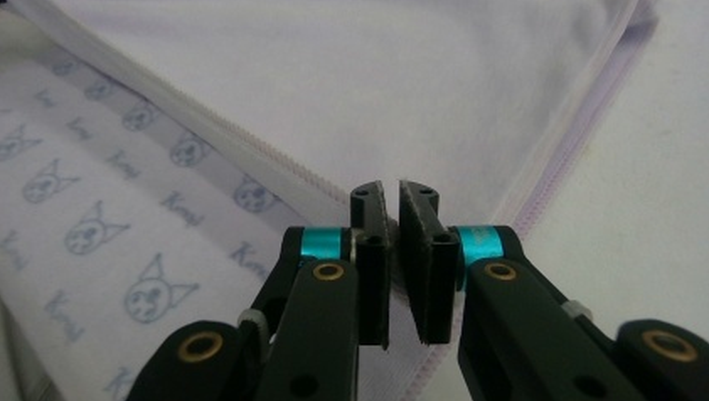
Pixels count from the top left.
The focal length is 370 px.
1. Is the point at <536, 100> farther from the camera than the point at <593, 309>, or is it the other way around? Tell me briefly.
The point at <536, 100> is the more distant one.
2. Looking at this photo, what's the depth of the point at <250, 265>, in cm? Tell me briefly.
The camera is 15.0cm from the point at <250, 265>.
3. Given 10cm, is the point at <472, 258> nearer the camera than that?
yes
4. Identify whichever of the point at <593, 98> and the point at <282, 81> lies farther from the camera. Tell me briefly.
The point at <282, 81> sits farther back.
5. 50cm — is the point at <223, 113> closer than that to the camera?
yes
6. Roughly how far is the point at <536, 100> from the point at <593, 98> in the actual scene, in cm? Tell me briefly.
Around 2.8cm, point to point.
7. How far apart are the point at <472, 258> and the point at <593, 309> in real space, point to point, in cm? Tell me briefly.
Estimated: 7.7cm.
